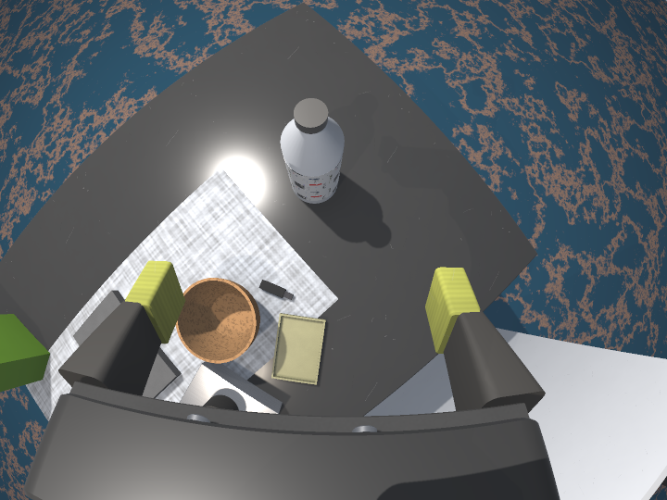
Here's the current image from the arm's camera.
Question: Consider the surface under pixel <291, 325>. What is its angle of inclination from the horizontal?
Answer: 0°

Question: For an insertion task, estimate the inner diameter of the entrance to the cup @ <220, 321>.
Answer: 9.2 cm

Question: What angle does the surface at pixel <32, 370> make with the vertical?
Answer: 0°

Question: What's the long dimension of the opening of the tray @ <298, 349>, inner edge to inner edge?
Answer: 8.4 cm

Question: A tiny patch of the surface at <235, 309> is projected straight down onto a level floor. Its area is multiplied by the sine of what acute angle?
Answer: 90°

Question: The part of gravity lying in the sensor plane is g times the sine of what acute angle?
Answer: 7°

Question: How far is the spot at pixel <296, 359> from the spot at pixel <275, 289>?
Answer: 10.0 cm

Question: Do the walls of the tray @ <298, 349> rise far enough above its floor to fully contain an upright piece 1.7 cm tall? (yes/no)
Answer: No

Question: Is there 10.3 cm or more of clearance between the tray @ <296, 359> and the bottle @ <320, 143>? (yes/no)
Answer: Yes

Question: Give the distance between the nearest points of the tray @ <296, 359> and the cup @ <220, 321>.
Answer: 2.6 cm

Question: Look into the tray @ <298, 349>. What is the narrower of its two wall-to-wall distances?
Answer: 5.7 cm

